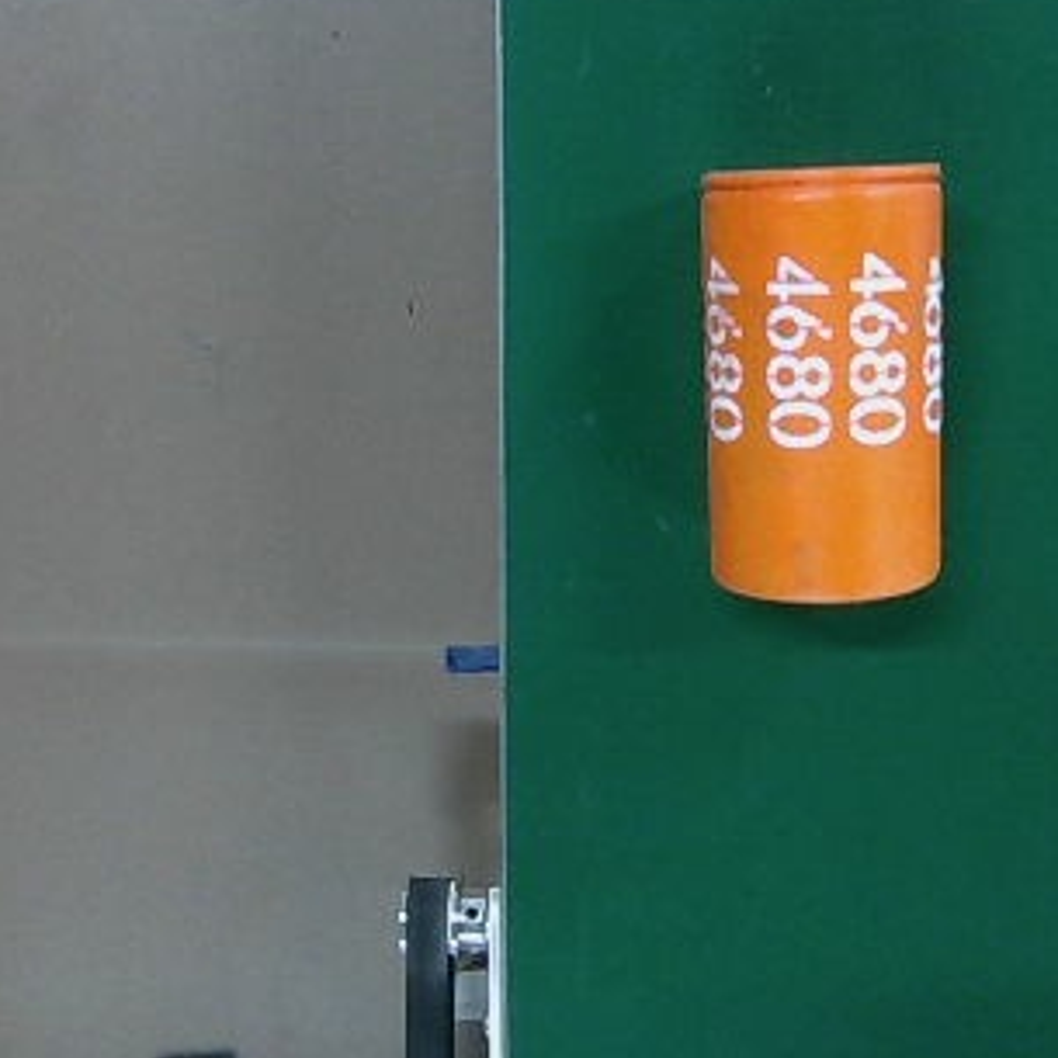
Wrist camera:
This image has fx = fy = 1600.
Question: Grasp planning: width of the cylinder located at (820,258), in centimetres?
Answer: 4.5 centimetres

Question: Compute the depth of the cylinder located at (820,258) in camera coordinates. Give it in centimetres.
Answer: 29.3 centimetres

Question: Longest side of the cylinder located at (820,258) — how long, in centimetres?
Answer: 8.3 centimetres

